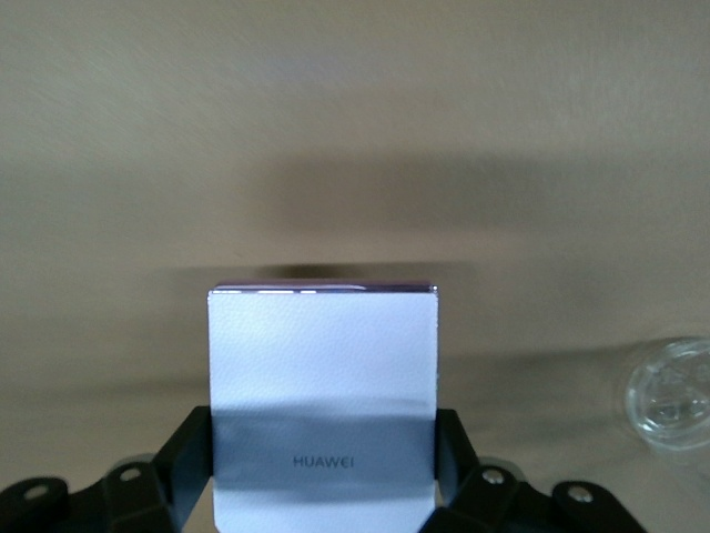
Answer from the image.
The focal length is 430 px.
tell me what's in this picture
a black gripper has a flat, pale huawei-branded item between its jaws, with a clear glass object off to the right on a plain tan surface.
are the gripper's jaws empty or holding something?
holding something
distance camera point <660, 257>
19.4 centimeters
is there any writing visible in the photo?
yes, there's a brand name printed in the photo.
How far is point <148, 52> from me, looking through this camera?
15.6 centimeters
From where the camera sits, does the point @ <323, 368> lie nearer than point <669, 443>? Yes or no?
Yes
i need the depth for the cup @ <671, 393>
21.6 centimeters
